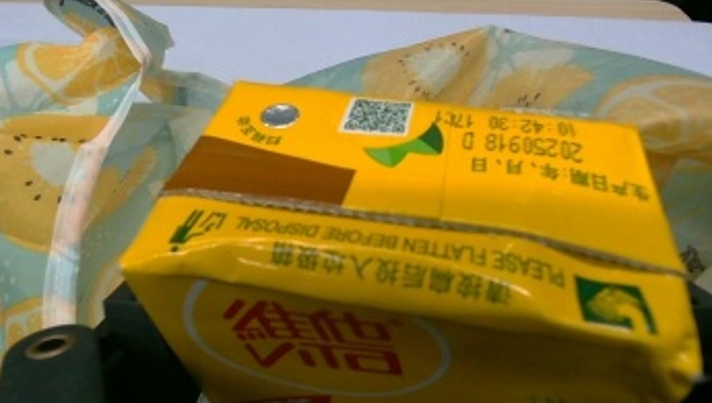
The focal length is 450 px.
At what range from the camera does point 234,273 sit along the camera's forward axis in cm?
5.5

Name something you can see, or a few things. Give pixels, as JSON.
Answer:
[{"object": "yellow drink carton", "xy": [409, 308]}]

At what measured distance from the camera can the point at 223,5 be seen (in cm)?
36.8

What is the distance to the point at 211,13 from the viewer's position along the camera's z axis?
346 mm

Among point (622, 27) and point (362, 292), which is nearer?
point (362, 292)

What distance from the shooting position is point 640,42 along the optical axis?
0.31 meters

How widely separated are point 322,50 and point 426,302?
0.28 meters

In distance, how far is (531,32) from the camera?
1.049 feet

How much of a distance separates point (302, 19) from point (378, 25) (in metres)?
0.06

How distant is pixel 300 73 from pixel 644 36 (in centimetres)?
24.1

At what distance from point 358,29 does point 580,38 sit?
155 millimetres

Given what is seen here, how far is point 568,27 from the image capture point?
1.069 ft

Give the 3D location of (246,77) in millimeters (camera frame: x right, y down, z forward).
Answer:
(-68, -77, 282)

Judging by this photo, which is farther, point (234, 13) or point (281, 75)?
point (234, 13)

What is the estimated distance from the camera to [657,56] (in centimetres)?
29.7

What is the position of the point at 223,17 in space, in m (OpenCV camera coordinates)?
(-0.100, -0.139, 0.340)

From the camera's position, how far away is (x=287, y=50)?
11.99 inches
